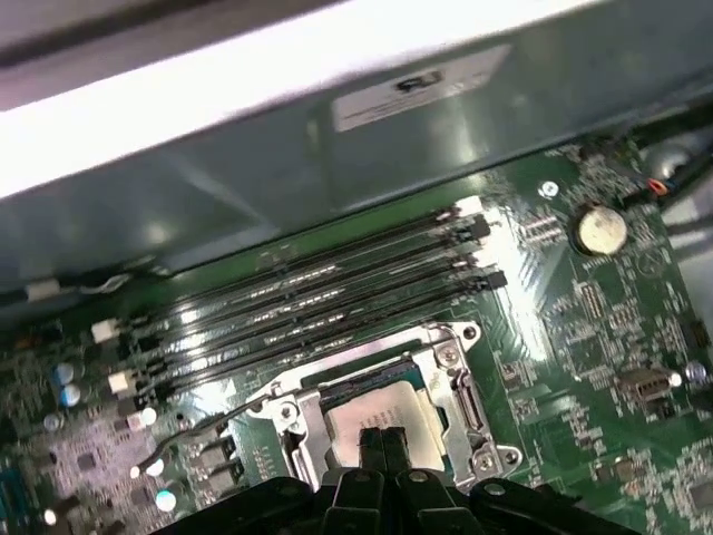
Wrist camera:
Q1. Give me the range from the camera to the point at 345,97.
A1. 2.8 inches.

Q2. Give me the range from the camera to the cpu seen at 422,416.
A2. 7.0 inches.

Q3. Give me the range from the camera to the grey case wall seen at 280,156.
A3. 3.5 inches.

